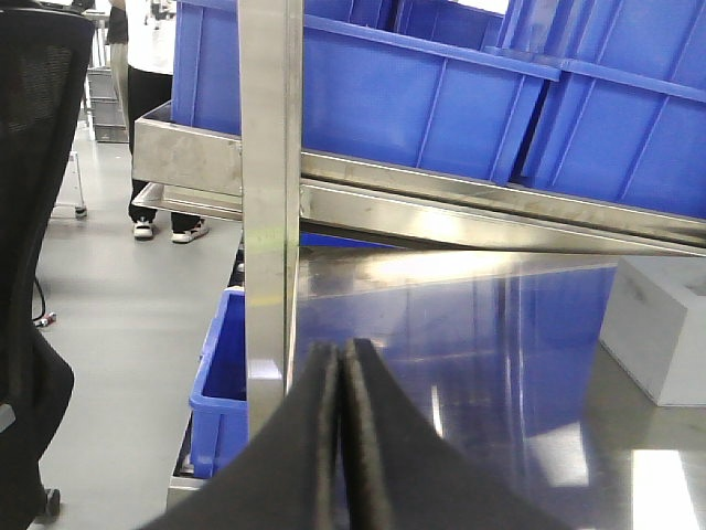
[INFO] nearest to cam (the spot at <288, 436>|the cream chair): Not found.
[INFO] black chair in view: Yes.
